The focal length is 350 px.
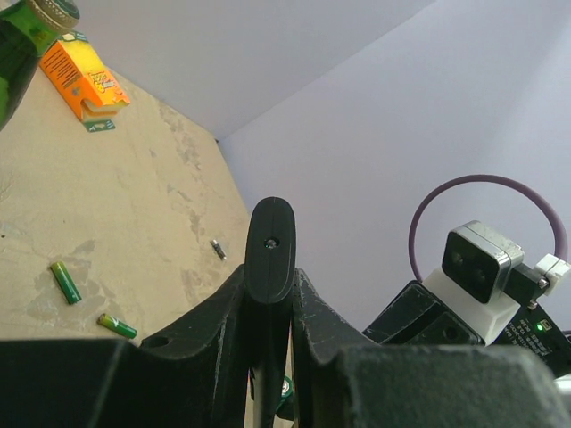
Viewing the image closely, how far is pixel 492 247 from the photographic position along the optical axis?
0.216 metres

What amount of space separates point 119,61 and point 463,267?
672 mm

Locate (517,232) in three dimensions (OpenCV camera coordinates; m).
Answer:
(0.496, 0.034, 0.752)

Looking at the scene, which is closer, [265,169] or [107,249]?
[107,249]

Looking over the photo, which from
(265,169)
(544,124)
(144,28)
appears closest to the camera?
(144,28)

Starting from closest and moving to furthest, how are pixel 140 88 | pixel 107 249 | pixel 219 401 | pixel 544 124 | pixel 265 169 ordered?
pixel 219 401 < pixel 107 249 < pixel 140 88 < pixel 544 124 < pixel 265 169

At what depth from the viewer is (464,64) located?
0.839 metres

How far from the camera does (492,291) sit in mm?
218

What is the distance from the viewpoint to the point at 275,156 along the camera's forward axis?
96.6cm

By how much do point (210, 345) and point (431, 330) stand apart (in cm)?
19.0

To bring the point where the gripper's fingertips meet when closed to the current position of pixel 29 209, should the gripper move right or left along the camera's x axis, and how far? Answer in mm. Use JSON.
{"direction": "left", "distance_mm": 251}

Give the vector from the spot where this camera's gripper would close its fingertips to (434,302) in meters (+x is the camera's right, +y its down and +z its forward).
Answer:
(0.103, 0.033, 0.081)

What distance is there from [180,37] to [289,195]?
450mm

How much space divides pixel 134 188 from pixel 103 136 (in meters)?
0.088

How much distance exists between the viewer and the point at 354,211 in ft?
2.867

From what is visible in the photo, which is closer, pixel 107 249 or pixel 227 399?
pixel 227 399

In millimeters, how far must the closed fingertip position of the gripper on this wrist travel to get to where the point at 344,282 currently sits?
736

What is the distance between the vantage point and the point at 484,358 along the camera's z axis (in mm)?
33

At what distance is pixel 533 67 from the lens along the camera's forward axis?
786 mm

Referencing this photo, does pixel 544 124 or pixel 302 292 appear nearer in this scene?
pixel 302 292

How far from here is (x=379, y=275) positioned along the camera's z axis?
32.84 inches

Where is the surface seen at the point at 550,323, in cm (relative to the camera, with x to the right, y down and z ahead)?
(18.7, 7.7, 24.7)

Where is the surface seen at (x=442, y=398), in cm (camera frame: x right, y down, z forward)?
(1.3, 1.6, 3.0)

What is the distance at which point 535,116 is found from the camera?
2.522 feet

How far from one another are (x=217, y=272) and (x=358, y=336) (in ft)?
1.839

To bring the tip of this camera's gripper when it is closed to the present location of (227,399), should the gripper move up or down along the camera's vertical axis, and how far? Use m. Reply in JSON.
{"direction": "down", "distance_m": 0.022}

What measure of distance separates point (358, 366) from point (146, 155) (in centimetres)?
62.8
